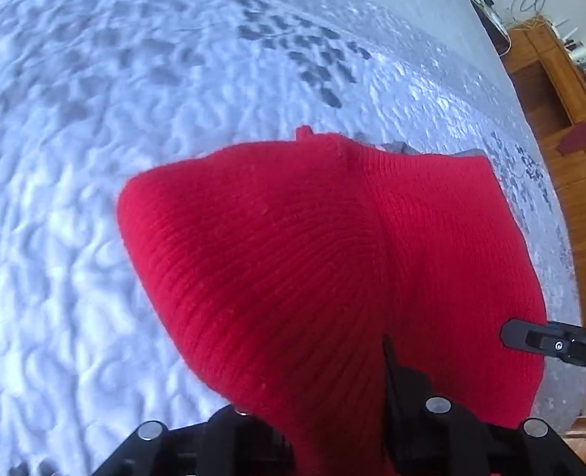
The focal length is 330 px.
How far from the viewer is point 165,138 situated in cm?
20.1

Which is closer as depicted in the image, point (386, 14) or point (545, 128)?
point (386, 14)

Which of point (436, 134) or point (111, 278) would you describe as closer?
point (111, 278)

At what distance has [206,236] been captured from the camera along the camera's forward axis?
86 millimetres

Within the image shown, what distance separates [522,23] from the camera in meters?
1.42

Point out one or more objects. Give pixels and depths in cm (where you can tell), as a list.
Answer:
- red ribbed-knit garment [321, 271]: 9.5 cm
- white quilted bedspread [51, 165]

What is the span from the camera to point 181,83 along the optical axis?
0.728 ft

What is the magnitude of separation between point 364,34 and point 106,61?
0.34m

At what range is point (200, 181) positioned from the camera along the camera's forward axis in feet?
0.33

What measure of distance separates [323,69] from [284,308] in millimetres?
305

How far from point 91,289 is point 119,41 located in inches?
7.60

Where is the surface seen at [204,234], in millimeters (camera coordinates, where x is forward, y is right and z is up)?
(86, -24, 1)

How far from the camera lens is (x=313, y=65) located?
1.003ft

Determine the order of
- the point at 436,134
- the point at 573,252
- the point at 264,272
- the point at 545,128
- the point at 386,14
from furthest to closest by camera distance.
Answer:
the point at 545,128 > the point at 573,252 > the point at 386,14 > the point at 436,134 > the point at 264,272

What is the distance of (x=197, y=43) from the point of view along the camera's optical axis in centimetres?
24.0

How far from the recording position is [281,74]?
0.28 meters

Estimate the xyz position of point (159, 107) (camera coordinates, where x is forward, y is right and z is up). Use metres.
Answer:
(0.206, -0.097, 0.093)

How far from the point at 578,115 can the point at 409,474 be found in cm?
202.9
